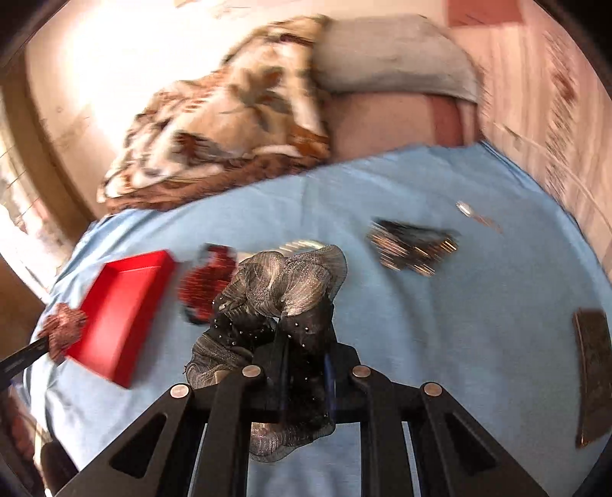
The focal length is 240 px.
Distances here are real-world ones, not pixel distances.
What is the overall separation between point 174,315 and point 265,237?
17.9cm

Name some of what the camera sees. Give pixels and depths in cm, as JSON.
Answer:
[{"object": "small silver pendant", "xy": [468, 210], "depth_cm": 26.9}, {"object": "dark beaded butterfly hair clip", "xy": [413, 245], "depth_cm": 21.8}]

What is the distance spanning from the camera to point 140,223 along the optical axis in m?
0.537

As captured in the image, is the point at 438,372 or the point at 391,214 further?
the point at 391,214

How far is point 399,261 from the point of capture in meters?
0.234

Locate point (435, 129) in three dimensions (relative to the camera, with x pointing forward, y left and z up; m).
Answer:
(0.408, -0.306, 0.308)

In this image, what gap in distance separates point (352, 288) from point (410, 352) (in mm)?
94

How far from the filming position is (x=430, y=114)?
1.279ft

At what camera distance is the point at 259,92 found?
1.213 feet

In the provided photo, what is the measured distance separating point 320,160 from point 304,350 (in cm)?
46.1

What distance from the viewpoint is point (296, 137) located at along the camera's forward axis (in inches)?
17.79

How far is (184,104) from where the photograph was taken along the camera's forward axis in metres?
0.456

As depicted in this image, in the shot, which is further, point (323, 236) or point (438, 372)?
point (323, 236)

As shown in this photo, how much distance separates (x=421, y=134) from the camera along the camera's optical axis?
0.422m

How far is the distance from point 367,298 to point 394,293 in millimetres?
28

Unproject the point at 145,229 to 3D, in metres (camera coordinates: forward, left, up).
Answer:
(0.514, 0.410, 0.090)

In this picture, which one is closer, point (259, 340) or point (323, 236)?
point (259, 340)

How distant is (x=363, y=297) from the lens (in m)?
0.238
